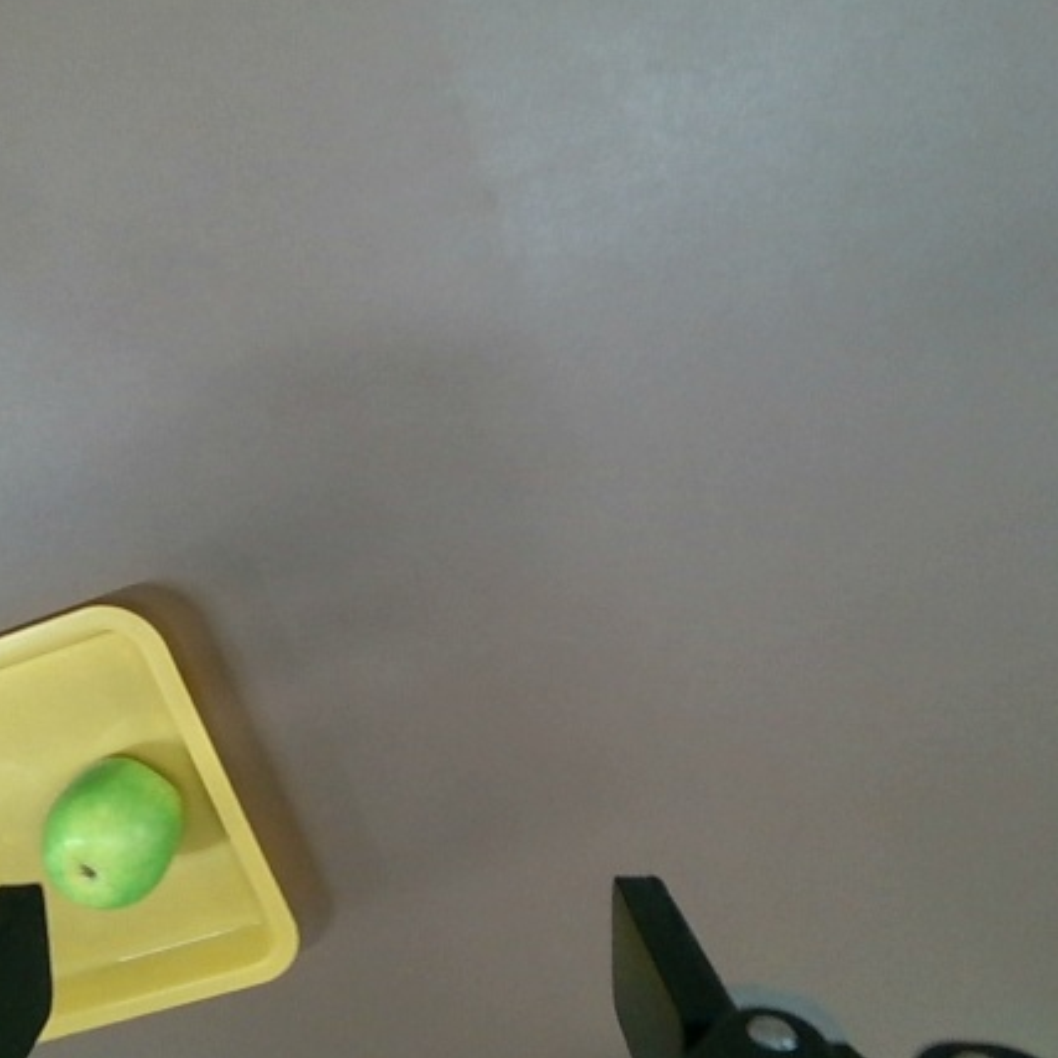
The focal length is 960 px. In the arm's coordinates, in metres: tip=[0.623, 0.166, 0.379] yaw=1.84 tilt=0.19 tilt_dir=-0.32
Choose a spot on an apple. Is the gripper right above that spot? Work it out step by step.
Apple: at (110, 831)
Going straight down, the gripper lands at: (441, 468)
Offset right in the picture ≈ -0.181 m
Offset up in the picture ≈ -0.193 m
Picture right, in the arm's axes = (cos(yaw), sin(yaw)) = (cos(1.84), sin(1.84)) = (-0.266, 0.964)
Picture up, in the arm's axes = (-sin(yaw), cos(yaw)) = (-0.964, -0.266)
Move = offset right · picture right + offset up · picture up = -0.181 · (-0.266, 0.964) + (-0.193) · (-0.964, -0.266) = (0.234, -0.123) m
Goal = tip + move = (0.623, 0.166) + (0.234, -0.123) = (0.857, 0.043) m
Distance to move = √(0.234² + (-0.123)²) = 0.264 m
Lined up (within 0.02 m)? 0.264 ≥ 0.02, so no
